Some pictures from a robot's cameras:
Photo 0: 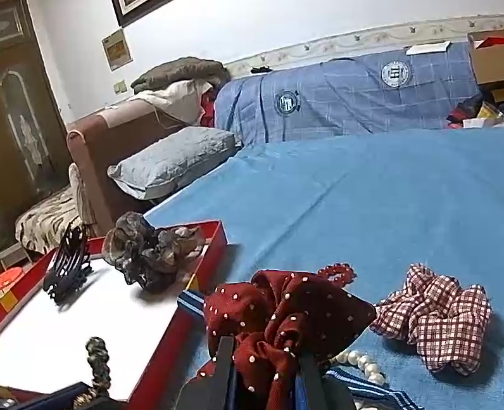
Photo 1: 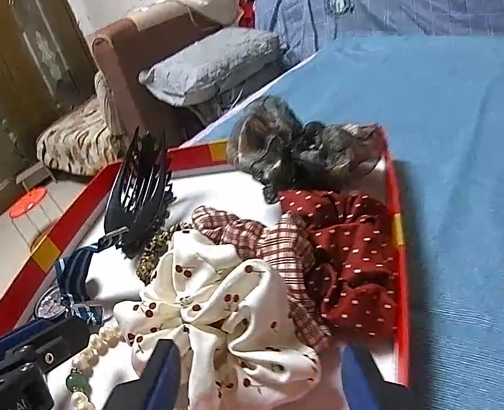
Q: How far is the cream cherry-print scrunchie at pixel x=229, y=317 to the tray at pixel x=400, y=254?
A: 0.09 m
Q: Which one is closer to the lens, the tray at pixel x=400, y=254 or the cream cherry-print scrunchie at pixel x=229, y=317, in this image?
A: The cream cherry-print scrunchie
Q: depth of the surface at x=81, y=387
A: 0.18 m
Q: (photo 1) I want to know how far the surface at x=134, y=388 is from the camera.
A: 0.09 m
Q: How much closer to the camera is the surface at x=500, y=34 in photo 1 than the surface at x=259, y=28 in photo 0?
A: 0.98 m
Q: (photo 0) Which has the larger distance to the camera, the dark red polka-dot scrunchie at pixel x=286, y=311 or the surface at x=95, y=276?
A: The surface at x=95, y=276
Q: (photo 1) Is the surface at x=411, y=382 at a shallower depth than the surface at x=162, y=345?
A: No
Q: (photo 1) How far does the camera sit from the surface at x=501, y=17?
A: 1.13 m
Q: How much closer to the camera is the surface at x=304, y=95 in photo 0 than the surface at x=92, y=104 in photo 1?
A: 1.10 m
